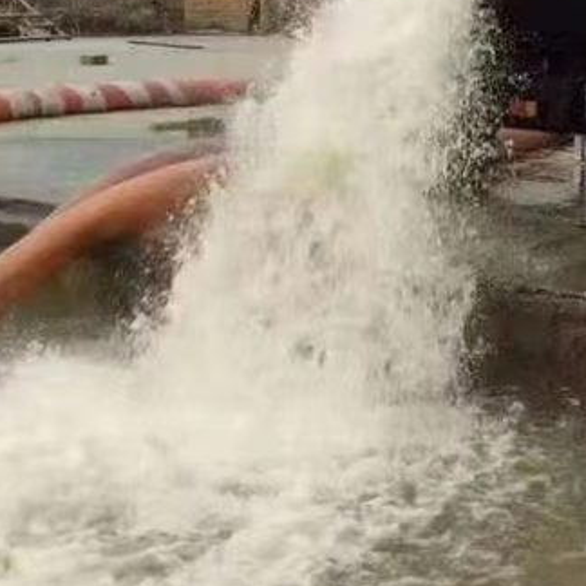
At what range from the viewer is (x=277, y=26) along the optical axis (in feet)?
81.7

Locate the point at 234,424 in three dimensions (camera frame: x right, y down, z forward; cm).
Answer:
(-19, 42, 525)

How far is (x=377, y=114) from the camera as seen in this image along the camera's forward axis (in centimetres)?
619

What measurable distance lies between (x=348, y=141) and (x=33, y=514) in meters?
2.21

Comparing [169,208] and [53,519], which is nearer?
[53,519]

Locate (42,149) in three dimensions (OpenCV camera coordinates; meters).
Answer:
(-1.51, -0.86, 9.86)

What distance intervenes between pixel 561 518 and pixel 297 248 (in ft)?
5.98

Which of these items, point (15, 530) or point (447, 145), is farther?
point (447, 145)

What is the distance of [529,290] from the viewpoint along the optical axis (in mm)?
5631

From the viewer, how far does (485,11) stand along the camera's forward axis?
650cm

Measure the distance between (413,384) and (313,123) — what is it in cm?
118

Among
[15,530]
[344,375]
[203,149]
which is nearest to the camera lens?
[15,530]

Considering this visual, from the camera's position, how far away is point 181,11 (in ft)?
88.0

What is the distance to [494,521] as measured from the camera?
4464mm

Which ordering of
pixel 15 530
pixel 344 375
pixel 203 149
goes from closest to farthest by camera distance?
pixel 15 530, pixel 344 375, pixel 203 149

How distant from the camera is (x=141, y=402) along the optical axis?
5.48 meters

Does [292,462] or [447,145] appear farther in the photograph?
[447,145]

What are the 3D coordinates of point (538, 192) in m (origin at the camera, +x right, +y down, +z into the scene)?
(1.15, -0.47, 7.67)

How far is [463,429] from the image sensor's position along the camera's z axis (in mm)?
5273

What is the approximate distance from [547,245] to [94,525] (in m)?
2.60

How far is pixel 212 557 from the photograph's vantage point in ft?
13.8

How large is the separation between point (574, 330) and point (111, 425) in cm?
158

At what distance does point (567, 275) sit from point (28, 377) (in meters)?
1.95
